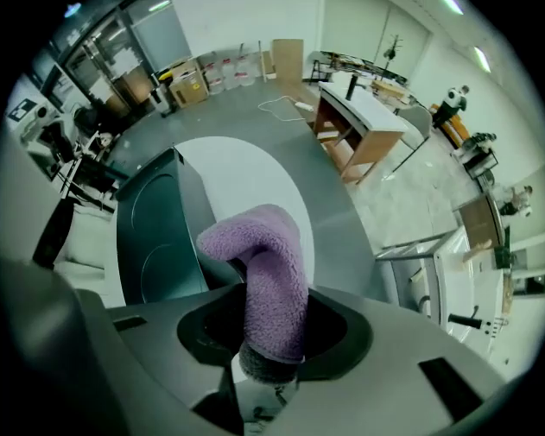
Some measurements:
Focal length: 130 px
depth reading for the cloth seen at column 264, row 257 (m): 0.078
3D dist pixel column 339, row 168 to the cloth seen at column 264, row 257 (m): 1.368
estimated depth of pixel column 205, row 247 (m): 0.080
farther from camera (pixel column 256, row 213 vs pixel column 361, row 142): pixel column 361, row 142
